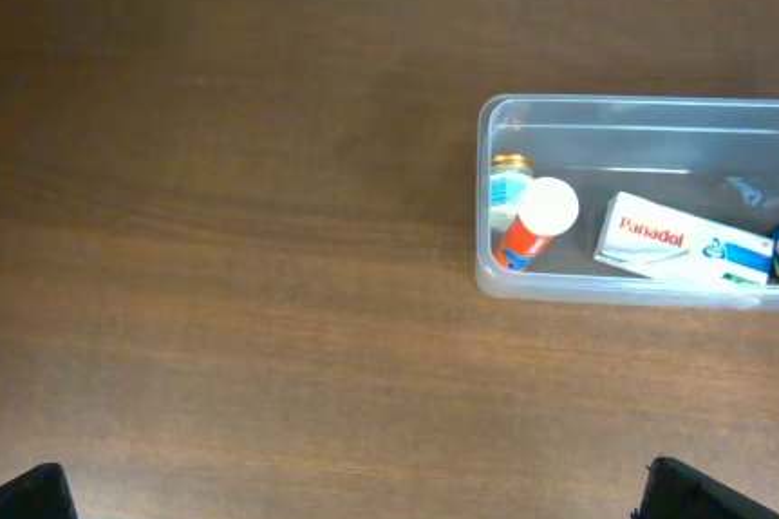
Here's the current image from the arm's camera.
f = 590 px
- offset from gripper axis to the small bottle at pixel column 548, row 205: right by 11 cm; down by 4 cm
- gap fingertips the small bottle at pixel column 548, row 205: 28 cm
